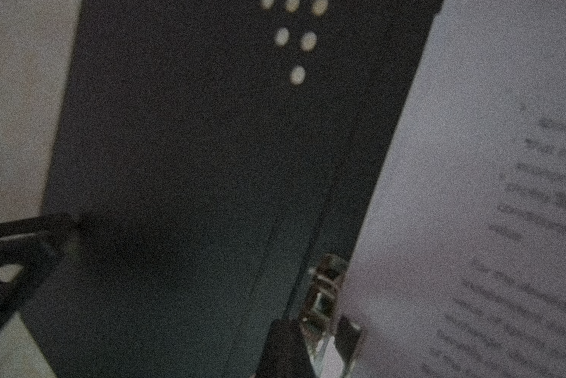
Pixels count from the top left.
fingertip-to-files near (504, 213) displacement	3 inches to the right; 2 inches up; 0 inches forward
